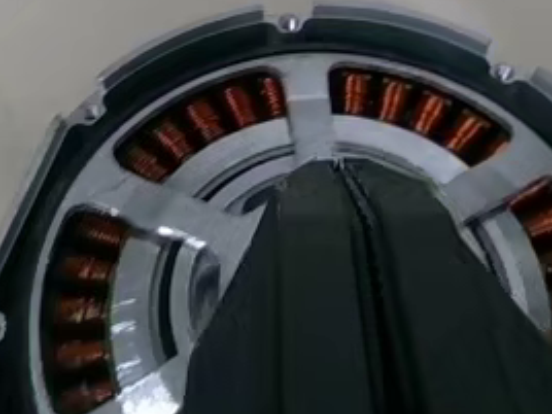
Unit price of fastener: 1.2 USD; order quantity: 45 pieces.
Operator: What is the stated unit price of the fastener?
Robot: 1.2 USD
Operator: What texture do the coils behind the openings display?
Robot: Tightly wound, ridged wire strands.
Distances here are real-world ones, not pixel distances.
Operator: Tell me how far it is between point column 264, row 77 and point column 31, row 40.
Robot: Approximately 6.6 centimeters.
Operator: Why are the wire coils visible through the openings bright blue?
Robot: They are copper-coloured, not blue.
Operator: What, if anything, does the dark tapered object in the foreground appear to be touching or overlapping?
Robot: It overlaps the metal spoked wheel; contact is unclear.
